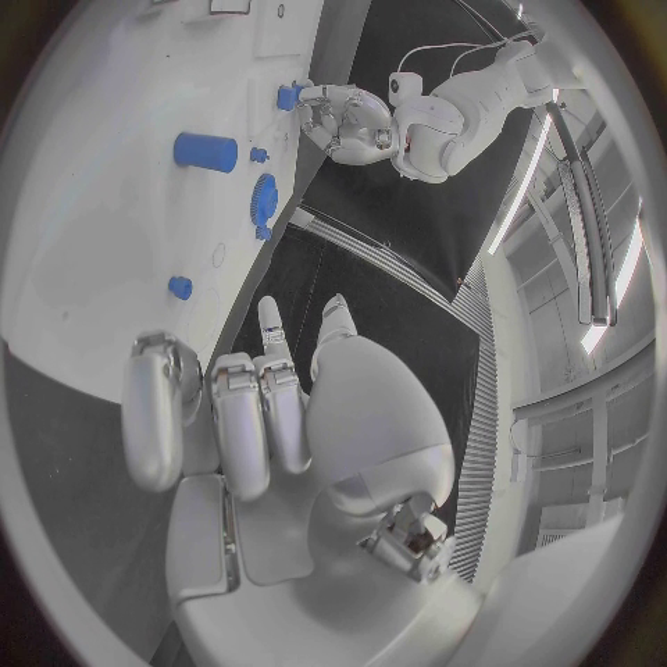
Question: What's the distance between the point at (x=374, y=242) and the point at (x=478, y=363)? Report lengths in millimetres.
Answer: 950 millimetres

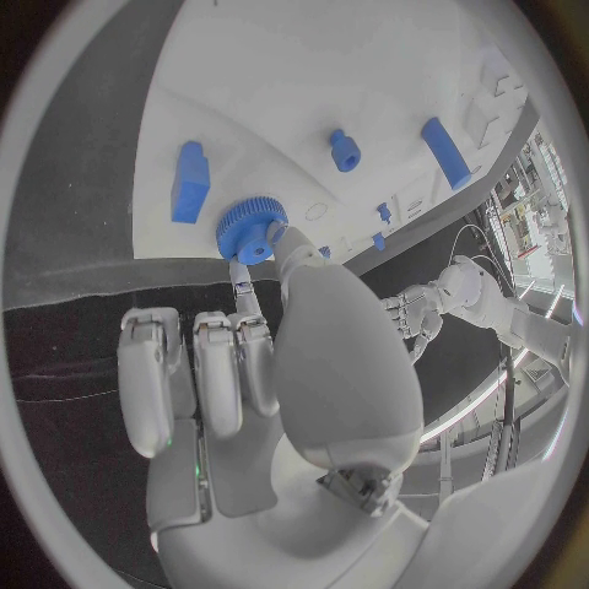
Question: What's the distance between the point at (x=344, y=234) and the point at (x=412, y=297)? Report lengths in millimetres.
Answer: 194 millimetres

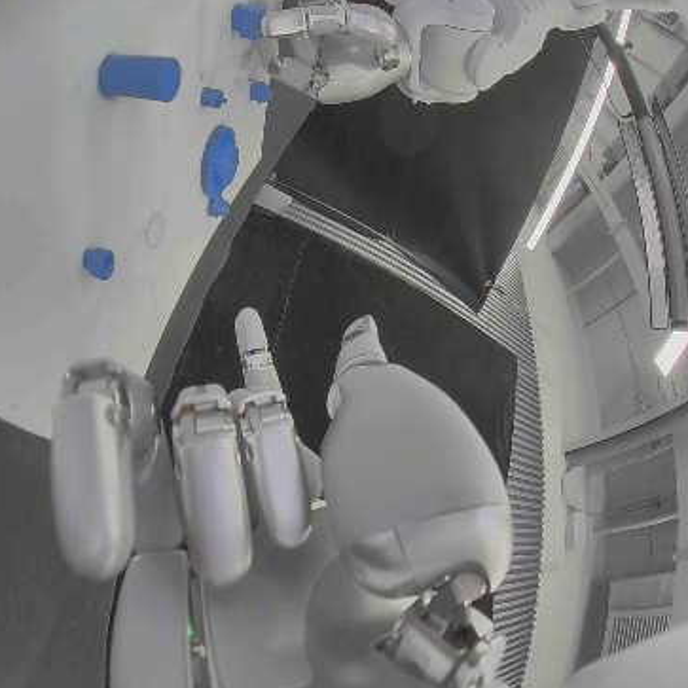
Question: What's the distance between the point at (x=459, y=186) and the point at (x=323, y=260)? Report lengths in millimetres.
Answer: 662 millimetres

